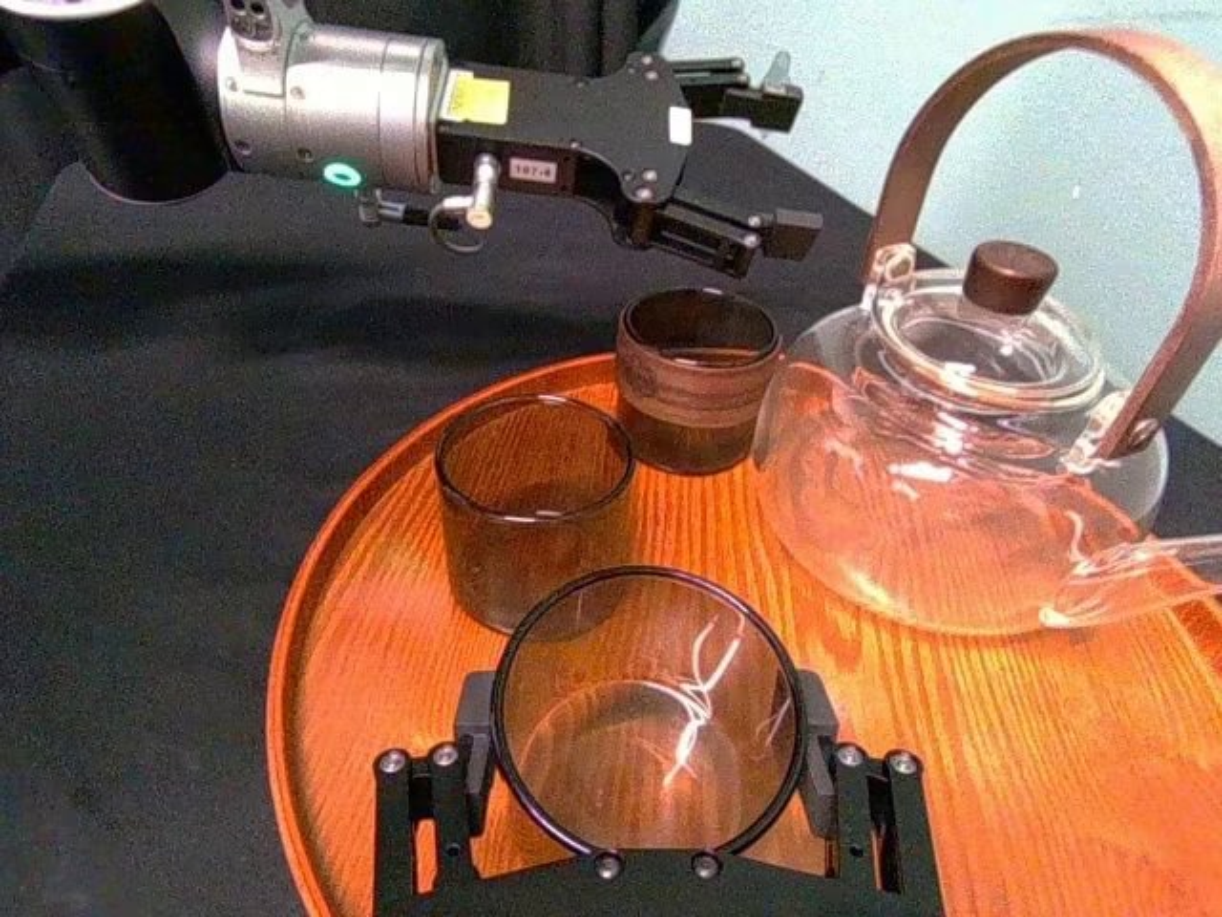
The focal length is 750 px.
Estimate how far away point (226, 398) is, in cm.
36.6
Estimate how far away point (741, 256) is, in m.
0.280
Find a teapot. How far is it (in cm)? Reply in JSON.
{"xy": [951, 453], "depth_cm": 24.0}
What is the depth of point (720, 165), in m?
0.680
